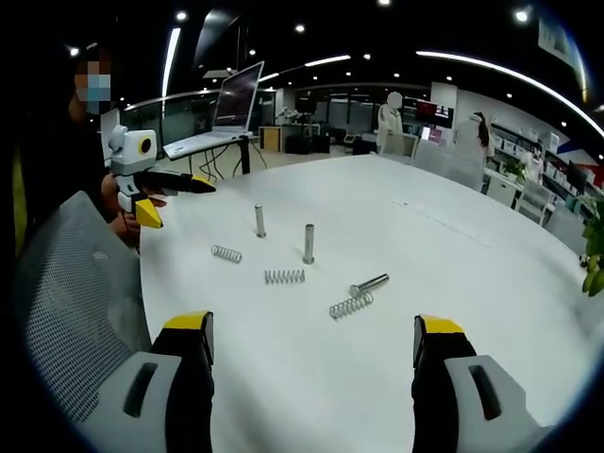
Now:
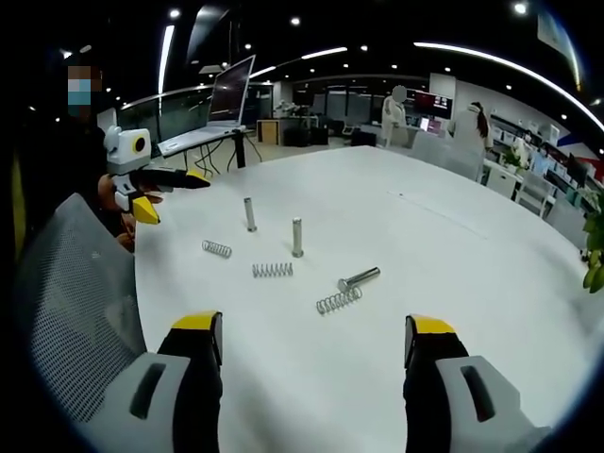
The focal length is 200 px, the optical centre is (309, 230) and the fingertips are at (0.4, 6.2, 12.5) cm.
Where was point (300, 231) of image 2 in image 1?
[312, 237]
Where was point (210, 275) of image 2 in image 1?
[220, 280]
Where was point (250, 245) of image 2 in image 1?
[260, 251]
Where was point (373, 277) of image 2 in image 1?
[382, 283]
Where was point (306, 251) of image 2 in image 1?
[316, 258]
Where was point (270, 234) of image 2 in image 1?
[279, 240]
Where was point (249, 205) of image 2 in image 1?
[260, 211]
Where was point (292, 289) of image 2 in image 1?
[303, 295]
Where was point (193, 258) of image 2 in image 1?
[201, 262]
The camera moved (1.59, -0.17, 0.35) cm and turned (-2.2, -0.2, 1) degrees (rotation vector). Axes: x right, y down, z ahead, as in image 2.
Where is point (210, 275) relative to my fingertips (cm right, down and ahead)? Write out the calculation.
In image 1: (220, 280)
Lens distortion: too large to triangulate
Estimated depth ~ 24.7 cm
Right of the camera ~ -13.6 cm
Down from the camera ~ 6.2 cm
From the fingertips = (right, down, depth) - fingertips = (-13.6, 6.2, 24.7) - (0.4, 6.2, 12.5) = (-14.0, 0.0, 12.2) cm
Between the fingers? no
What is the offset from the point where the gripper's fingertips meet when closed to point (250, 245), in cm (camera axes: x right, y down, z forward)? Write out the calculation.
In image 1: (260, 251)
Lens distortion: too large to triangulate
Estimated depth ~ 30.3 cm
Right of the camera ~ -9.2 cm
Down from the camera ~ 2.4 cm
From the fingertips = (right, down, depth) - fingertips = (-9.2, 2.4, 30.3) - (0.4, 6.2, 12.5) = (-9.6, -3.8, 17.8) cm
Between the fingers? no
